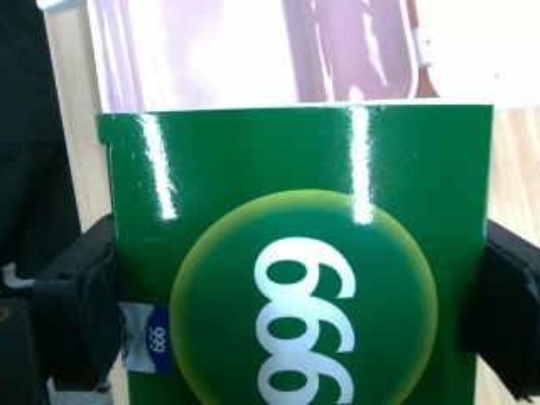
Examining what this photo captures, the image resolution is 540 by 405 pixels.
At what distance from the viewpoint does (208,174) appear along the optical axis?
7.1 cm

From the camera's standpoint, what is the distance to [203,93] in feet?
0.984

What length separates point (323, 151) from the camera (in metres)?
0.070

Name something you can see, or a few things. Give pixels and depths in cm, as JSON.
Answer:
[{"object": "green box", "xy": [297, 253], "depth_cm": 7.2}]

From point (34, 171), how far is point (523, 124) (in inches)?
17.24

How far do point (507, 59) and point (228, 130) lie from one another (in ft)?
0.909

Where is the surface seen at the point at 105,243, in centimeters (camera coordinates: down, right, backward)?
(0.8, -3.4, -7.4)

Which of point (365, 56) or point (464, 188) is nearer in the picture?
point (464, 188)

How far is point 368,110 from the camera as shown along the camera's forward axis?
0.069 metres

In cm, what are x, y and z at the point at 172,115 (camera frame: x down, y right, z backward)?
(-1.7, -1.9, -6.9)

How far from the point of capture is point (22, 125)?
27.9cm

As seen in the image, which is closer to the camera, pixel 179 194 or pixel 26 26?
pixel 179 194

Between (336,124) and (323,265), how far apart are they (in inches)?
1.08

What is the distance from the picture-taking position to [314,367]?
0.248 feet

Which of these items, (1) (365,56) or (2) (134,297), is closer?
(2) (134,297)

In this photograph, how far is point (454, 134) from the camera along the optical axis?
0.070 m

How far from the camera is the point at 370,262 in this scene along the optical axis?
0.073 metres

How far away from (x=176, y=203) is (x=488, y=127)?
0.201 feet
